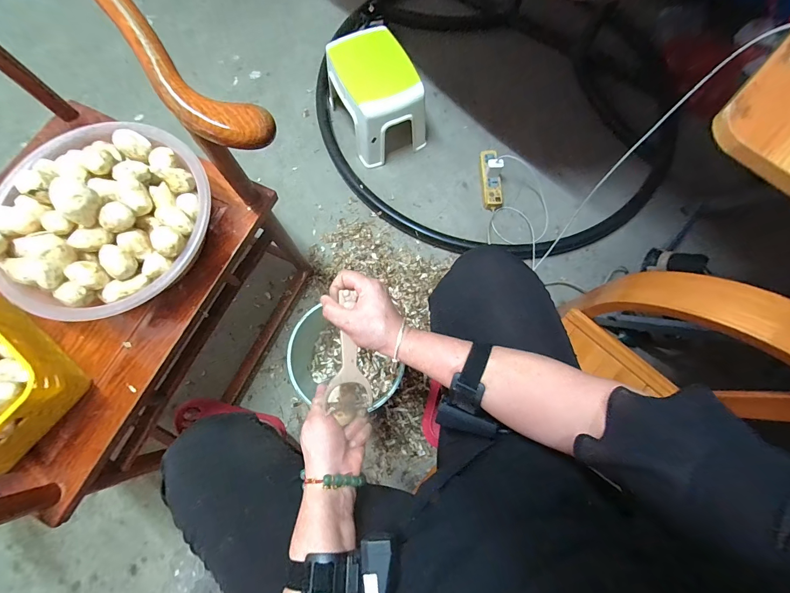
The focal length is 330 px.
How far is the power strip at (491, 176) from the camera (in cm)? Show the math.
Opposite edges: (491, 149), (491, 211)
Actual size: about 19.1 cm
Apparent size = 211 - 149 = 62 px
Depth = focal length * actual size / apparent size = 330 * 19.1 / 62 = 101.7 cm
